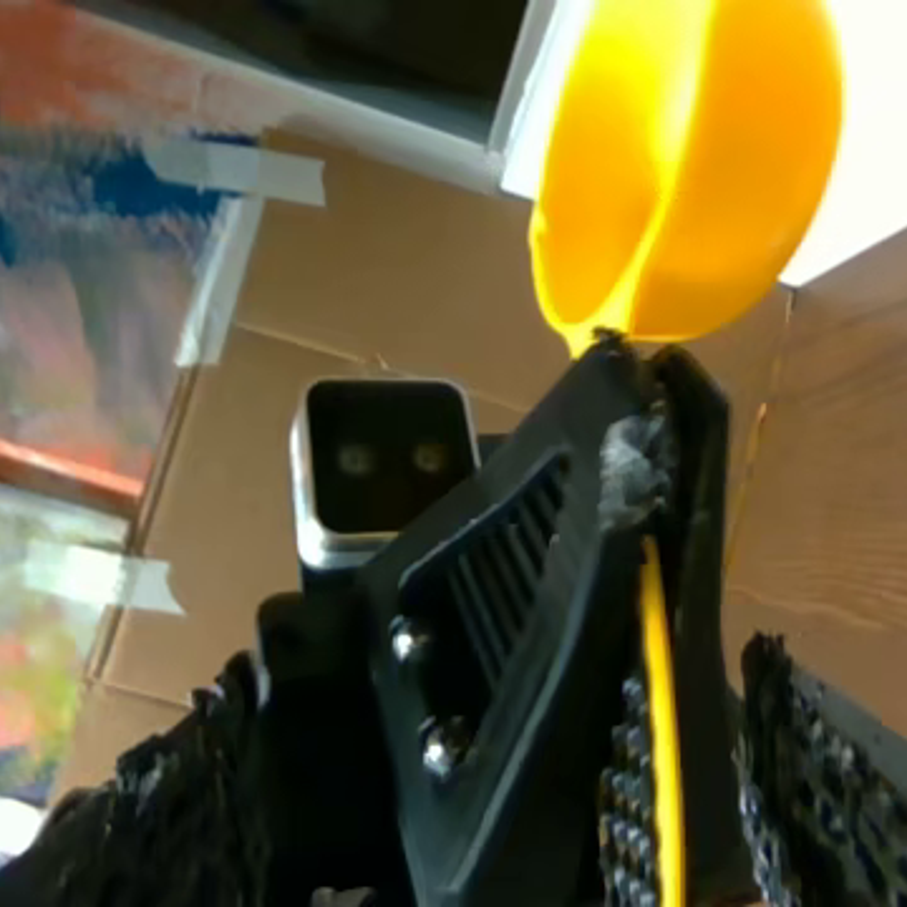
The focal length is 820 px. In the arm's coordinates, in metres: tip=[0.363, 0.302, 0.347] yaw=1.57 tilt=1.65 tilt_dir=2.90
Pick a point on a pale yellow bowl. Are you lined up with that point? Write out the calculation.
Pale yellow bowl: at (699, 114)
Where the gripper would land, going straight down: (673, 815)
Offset right in the picture ≈ 0.080 m
Offset up in the picture ≈ 0.022 m
Picture right, in the arm's axes = (cos(yaw), sin(yaw)) = (cos(1.57), sin(1.57)) = (0.001, 1.000)
Picture up, in the arm's axes = (-sin(yaw), cos(yaw)) = (-1.000, 0.001)
Move = offset right · picture right + offset up · picture up = 0.080 · (0.001, 1.000) + 0.022 · (-1.000, 0.001) = (-0.022, 0.080) m
New position = tip + move = (0.363, 0.302) + (-0.022, 0.080) = (0.341, 0.382) m
Length of the move = √((-0.022)² + 0.080²) = 0.083 m
Lined up (within 0.02 m)? 0.083 ≥ 0.02, so no
